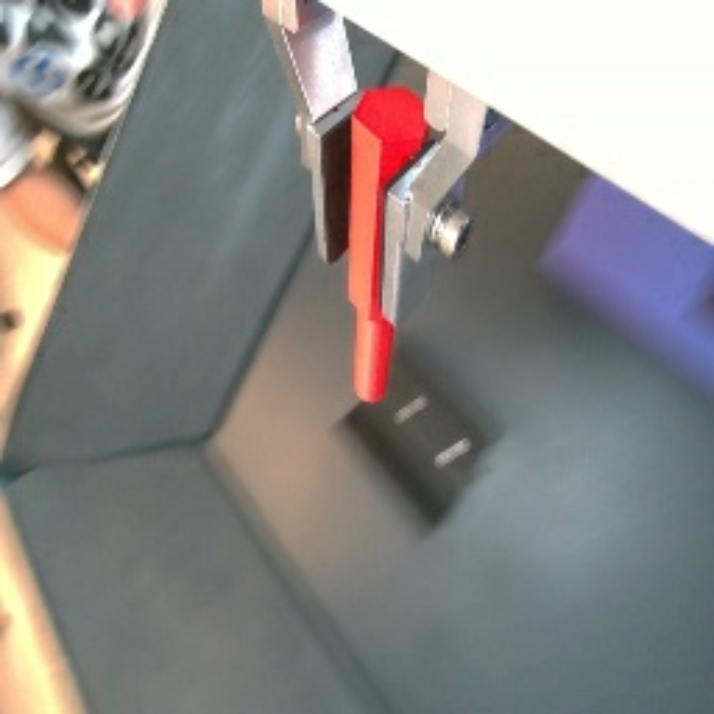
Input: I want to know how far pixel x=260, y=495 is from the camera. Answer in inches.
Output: 20.0 in, roughly.
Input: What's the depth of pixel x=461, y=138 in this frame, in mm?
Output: Maybe 105 mm.
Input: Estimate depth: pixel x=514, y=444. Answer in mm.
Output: Looks like 389 mm.
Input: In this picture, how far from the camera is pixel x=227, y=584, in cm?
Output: Approximately 46.3 cm.
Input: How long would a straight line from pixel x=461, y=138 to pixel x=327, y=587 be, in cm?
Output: Estimated: 42.4 cm.
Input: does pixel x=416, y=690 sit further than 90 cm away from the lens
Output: no
